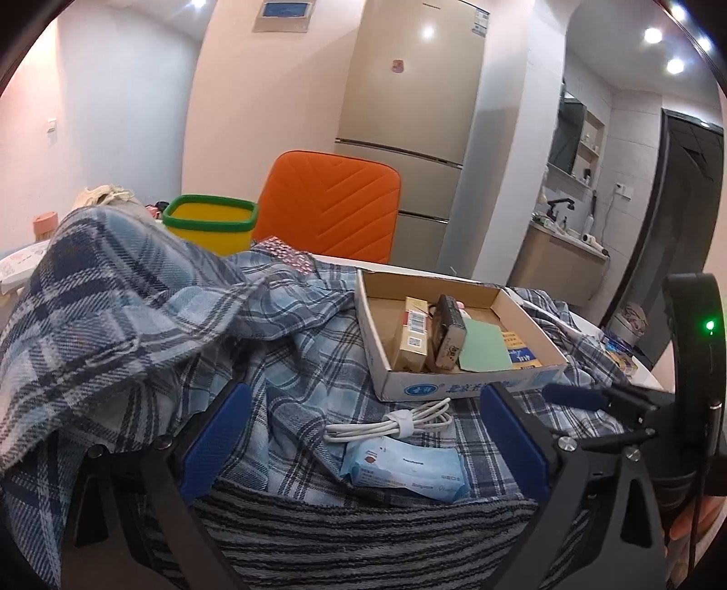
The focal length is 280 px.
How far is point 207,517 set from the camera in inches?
3.58

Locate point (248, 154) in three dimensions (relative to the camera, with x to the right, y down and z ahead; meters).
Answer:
(-0.631, -0.827, 1.295)

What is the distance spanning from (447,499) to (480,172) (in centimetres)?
151.2

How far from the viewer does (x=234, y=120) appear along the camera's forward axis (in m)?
1.176

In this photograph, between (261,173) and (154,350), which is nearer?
(154,350)

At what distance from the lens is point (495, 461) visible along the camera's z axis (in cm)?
19.0

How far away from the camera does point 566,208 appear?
1.520 m

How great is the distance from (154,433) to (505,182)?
139.0cm

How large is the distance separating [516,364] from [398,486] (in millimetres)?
216

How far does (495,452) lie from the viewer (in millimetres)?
199

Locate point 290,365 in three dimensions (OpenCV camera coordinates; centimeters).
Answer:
(-6.6, 5.7, 24.4)

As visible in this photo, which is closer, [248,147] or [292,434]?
[292,434]

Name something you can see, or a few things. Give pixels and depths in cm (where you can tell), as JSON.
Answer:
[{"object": "cardboard box", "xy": [459, 385], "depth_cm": 23.4}, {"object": "grey striped cloth", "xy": [363, 536], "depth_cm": 10.9}, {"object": "orange chair", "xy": [331, 204], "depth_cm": 63.5}, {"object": "blue tissue pack", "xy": [405, 468], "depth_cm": 15.3}, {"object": "blue plaid blanket", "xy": [136, 317], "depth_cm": 6.6}, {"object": "coiled white cable", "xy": [391, 424]}]

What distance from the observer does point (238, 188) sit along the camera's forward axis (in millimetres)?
1393

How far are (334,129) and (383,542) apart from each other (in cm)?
158.9

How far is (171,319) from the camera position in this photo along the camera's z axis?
8.9 cm

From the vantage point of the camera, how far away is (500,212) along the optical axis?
115.6 centimetres

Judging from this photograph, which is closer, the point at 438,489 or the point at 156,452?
the point at 156,452
